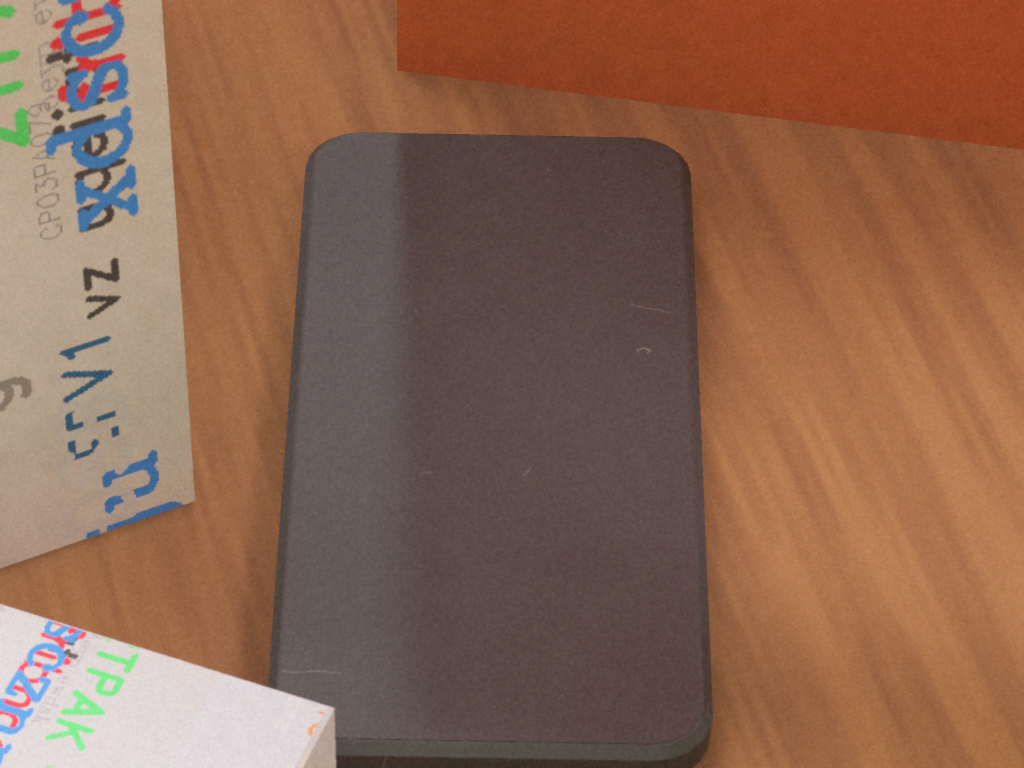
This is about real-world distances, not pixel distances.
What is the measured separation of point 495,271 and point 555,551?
0.066 metres

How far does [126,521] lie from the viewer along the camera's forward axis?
585 millimetres

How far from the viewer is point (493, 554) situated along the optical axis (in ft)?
1.879

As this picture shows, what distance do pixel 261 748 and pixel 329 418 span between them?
88 millimetres

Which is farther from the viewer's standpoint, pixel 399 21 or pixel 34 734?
pixel 399 21

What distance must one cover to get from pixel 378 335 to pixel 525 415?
3.1 cm

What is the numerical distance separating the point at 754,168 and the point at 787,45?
23mm

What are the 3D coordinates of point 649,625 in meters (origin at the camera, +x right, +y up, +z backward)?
(0.022, -0.038, -0.563)

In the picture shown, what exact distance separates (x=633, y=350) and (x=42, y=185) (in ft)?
0.402

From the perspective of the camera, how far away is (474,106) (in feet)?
2.171

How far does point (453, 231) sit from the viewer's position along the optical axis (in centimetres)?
62.6

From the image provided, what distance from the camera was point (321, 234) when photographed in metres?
0.625

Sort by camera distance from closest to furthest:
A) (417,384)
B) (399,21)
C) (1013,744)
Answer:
1. (1013,744)
2. (417,384)
3. (399,21)

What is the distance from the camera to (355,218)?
628mm

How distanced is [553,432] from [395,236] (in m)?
0.055

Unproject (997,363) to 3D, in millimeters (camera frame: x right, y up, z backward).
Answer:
(84, 4, -617)

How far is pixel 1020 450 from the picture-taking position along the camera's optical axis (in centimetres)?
60.2

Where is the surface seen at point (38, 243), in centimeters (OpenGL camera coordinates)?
(-7.1, 2.1, -53.4)

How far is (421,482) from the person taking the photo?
1.914 ft

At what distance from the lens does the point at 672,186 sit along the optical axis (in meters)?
0.635

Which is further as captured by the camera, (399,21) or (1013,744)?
(399,21)

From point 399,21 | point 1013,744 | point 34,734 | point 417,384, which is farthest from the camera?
point 399,21
